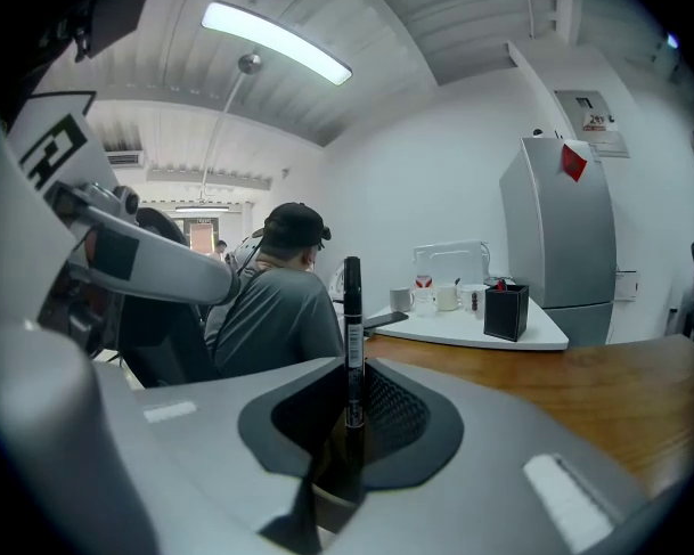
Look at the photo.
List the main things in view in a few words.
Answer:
Marker, gripper, seated person, mugs, black box, table, fridge, ceiling light
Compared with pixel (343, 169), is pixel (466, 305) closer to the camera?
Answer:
Yes.
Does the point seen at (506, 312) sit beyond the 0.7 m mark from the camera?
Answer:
No.
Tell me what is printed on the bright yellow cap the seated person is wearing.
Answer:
The seated person's cap is black, not yellow, and no print can be made out on it.
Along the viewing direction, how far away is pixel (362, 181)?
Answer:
1.75 m.
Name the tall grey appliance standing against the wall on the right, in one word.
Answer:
Refrigerator
